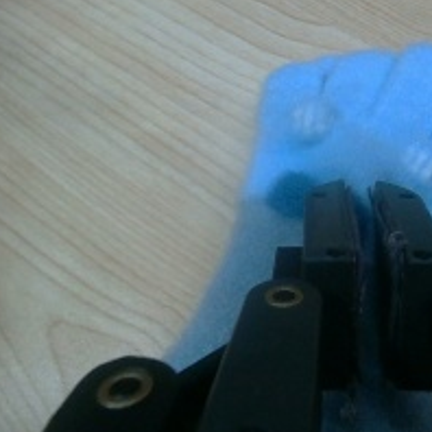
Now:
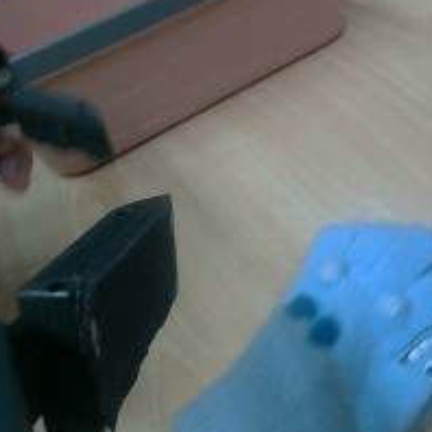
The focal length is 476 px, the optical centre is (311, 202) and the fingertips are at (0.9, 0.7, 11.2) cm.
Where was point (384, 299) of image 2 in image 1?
[411, 153]
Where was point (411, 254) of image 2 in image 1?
[426, 80]
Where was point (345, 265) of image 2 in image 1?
[332, 107]
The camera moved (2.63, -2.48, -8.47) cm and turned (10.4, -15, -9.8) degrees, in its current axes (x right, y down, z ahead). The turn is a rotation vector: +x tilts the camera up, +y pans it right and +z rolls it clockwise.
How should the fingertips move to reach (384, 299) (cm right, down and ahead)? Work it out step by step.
Same point in image 1: (411, 153)
Lens distortion: small
Without the rotation = (411, 153) rotated by (-10.4, 15, 9.8) degrees = (552, 270)
Shift in x = 552 − 384 = 168 px
Pixels from centre = 552 − 311 = 241 px
Depth = (focal length × move right − pixels from centre × move ahead) / shift = (476 × 2.63 − 241 × (-8.47)) / 168 = (1251.88 − (-2041.27)) / 168 = 3293.15 / 168 = 19.6 cm
Right of the camera = (x − centre x) × depth / focal length = (384 − 311) × 19.6 / 476 = 3.0 cm
Down from the camera = (y − centre y) × depth / focal length = (299 − 202) × 19.6 / 476 = 4.0 cm
Offset = (right, down, depth) − fingertips = (3.0, 4.0, 19.6) − (0.9, 0.7, 11.2) = (2.1, 3.3, 8.4) cm
Between the fingers? no
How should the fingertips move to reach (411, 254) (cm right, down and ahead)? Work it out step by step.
Same point in image 1: (426, 80)
Lens distortion: small
Without the rotation = (426, 80) rotated by (-10.4, 15, 9.8) degrees = (579, 195)
Shift in x = 579 − 411 = 168 px
Pixels from centre = 579 − 311 = 268 px
Depth = (focal length × move right − pixels from centre × move ahead) / shift = (476 × 2.63 − 268 × (-8.47)) / 168 = (1251.88 − (-2269.96)) / 168 = 3521.84 / 168 = 21.0 cm
Right of the camera = (x − centre x) × depth / focal length = (411 − 311) × 21.0 / 476 = 4.4 cm
Down from the camera = (y − centre y) × depth / focal length = (254 − 202) × 21.0 / 476 = 2.3 cm
Offset = (right, down, depth) − fingertips = (4.4, 2.3, 21.0) − (0.9, 0.7, 11.2) = (3.5, 1.6, 9.8) cm
Between the fingers? no
